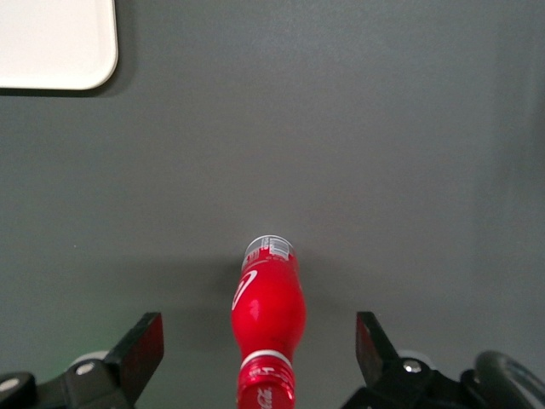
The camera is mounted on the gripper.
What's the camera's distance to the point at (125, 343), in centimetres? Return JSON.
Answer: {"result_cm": 11.4}
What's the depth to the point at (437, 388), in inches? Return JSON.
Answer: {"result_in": 3.5}
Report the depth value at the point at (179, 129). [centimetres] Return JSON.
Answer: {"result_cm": 30.0}
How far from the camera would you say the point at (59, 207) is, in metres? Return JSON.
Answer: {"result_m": 0.311}
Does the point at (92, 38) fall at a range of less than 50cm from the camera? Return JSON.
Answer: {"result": true}
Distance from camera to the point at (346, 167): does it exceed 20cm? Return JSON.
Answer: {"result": true}
